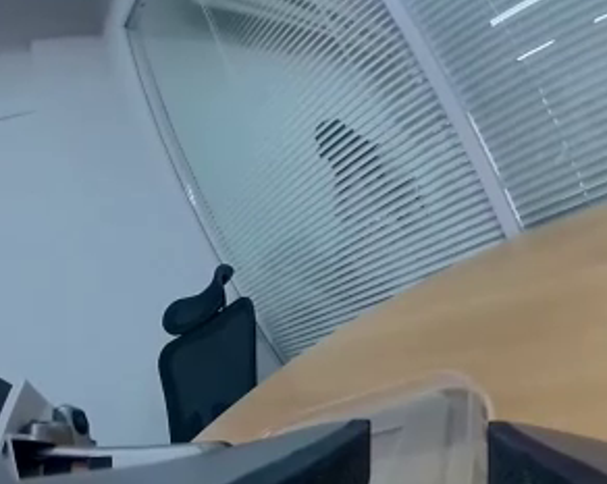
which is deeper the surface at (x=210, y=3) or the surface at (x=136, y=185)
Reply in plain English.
The surface at (x=136, y=185) is the farther one.
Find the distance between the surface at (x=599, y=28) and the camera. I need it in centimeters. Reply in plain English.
Roughly 34.4 cm.
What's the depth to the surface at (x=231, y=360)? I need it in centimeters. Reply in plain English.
That's 94.3 cm.
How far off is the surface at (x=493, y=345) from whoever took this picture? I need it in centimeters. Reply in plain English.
24.0 cm.
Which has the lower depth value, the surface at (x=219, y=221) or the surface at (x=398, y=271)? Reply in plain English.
The surface at (x=398, y=271) is closer to the camera.
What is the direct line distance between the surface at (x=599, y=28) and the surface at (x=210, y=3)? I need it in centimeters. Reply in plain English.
It's about 121.2 cm.
